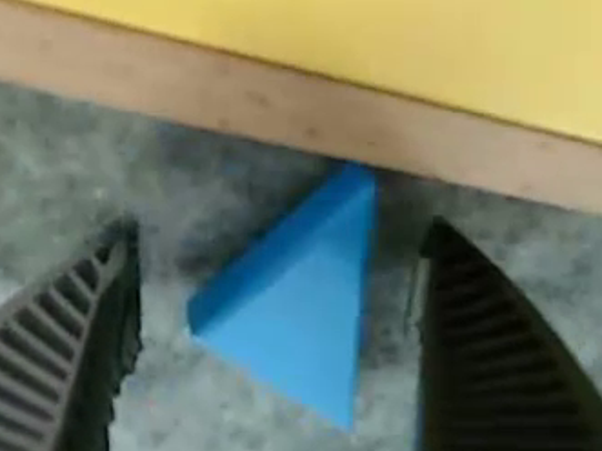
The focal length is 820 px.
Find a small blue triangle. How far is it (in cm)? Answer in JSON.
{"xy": [293, 295], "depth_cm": 11.5}
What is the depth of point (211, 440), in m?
0.145
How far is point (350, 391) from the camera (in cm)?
12.7
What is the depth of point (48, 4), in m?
0.088
